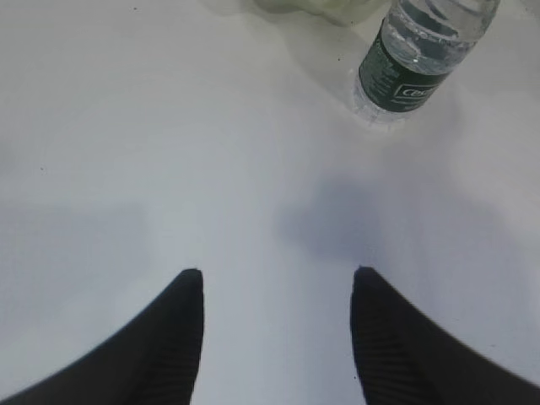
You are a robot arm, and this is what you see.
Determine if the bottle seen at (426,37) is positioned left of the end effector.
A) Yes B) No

B) No

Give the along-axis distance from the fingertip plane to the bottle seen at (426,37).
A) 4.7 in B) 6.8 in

B) 6.8 in

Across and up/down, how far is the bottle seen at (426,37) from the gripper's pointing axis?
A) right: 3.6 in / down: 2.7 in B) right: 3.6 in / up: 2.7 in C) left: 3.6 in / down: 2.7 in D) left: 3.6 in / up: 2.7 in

B) right: 3.6 in / up: 2.7 in

